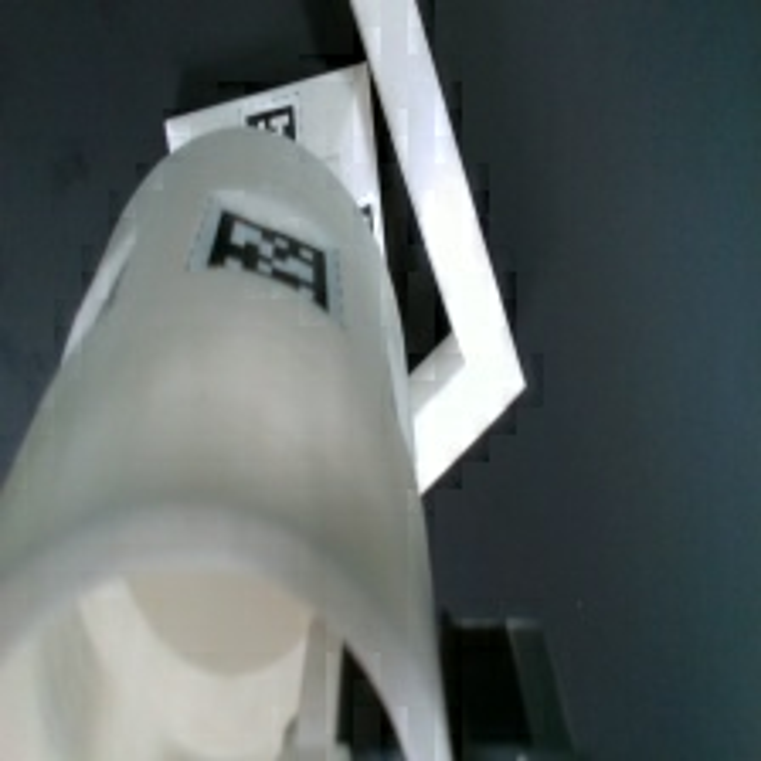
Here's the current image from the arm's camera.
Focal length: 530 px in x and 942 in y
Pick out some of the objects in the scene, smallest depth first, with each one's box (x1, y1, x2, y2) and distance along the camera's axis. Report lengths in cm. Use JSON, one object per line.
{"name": "white box", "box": [166, 65, 384, 251], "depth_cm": 22.4}
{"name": "white plastic frame", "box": [350, 0, 527, 493], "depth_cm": 23.2}

